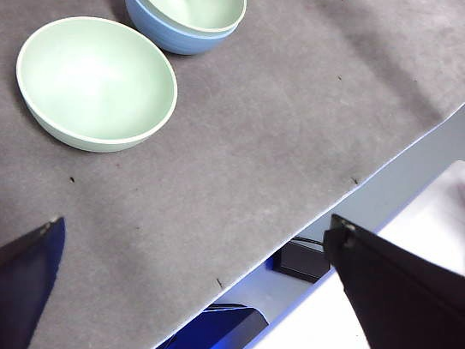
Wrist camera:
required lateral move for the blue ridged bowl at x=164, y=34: left
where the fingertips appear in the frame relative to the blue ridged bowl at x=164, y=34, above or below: below
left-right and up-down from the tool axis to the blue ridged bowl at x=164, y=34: left: 1.3 inches, then up: 1.7 inches
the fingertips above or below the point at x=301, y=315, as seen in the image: above
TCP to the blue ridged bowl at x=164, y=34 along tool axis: 12.0 inches
